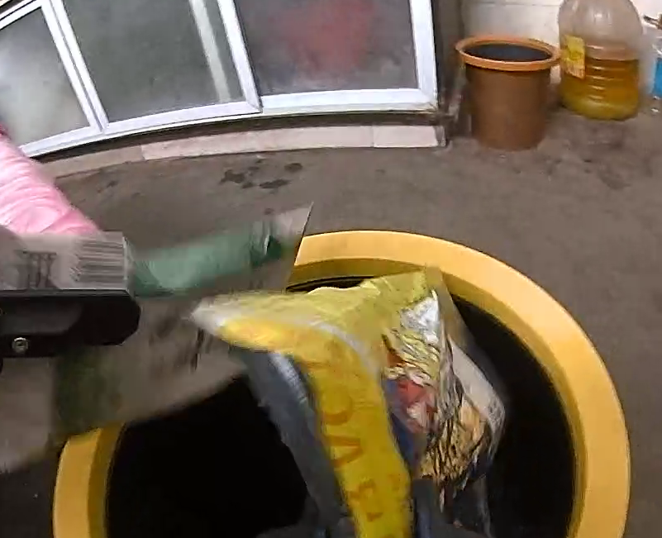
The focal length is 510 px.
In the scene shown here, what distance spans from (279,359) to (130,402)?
0.099m

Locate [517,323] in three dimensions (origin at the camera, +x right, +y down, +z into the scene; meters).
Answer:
(0.091, 0.025, 0.234)

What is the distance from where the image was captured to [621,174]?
1.122 m

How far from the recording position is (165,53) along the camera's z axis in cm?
130.3

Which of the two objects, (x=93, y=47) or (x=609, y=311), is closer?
(x=609, y=311)

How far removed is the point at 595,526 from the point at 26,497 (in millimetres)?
945

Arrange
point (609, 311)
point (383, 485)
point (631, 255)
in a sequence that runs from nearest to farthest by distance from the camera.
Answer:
point (383, 485), point (609, 311), point (631, 255)

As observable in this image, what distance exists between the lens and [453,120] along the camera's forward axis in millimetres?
1257

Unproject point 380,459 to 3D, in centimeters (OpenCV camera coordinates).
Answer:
(1.1, 4.2, 10.7)

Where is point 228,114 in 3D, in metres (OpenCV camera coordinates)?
(-0.293, -0.447, 1.382)

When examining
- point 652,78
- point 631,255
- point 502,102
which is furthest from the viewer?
point 652,78

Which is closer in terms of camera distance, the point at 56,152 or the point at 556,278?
the point at 556,278

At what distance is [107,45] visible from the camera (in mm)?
1315

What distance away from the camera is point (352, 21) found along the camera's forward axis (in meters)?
1.142

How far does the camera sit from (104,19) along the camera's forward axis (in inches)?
49.30

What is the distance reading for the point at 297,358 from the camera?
0.101 metres

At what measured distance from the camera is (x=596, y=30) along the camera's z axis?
1208mm

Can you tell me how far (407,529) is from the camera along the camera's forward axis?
0.104 metres

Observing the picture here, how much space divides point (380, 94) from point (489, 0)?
1.973 ft

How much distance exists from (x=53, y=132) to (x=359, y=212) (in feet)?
4.108

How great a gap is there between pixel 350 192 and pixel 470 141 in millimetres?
379

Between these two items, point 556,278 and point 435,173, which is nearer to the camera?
point 556,278

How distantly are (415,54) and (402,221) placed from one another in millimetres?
432
